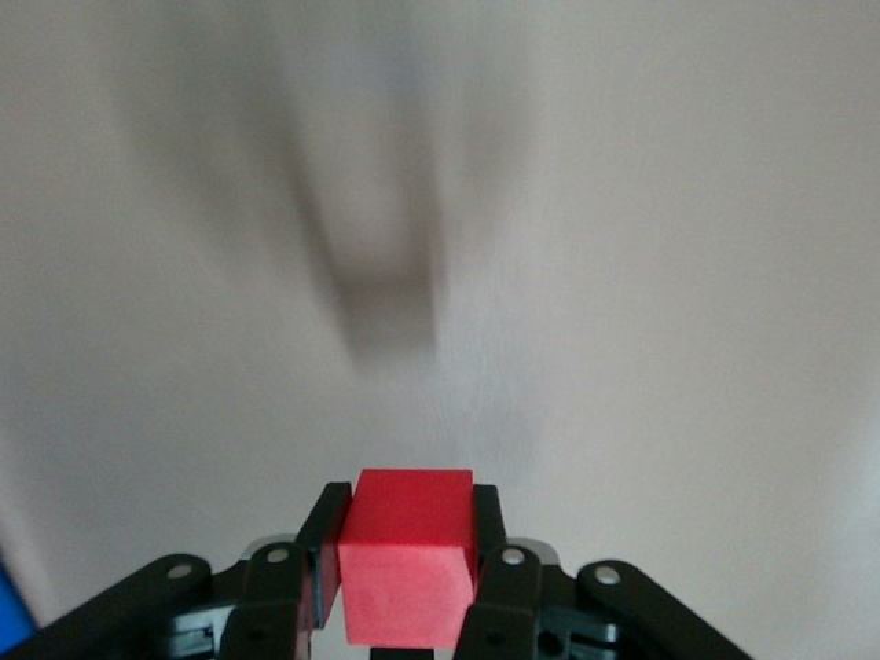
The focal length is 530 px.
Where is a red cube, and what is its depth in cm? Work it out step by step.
Pixel: (407, 553)
Edges: (338, 558), (475, 558)
Span in the image = 475 - 338 = 137 px
Actual span ≈ 3.2 cm
Depth = focal length × actual span / span in the image = 530 × 3.2 / 137 = 12.4 cm
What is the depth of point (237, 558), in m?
0.266
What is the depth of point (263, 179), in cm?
18.5
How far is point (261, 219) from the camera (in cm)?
19.1
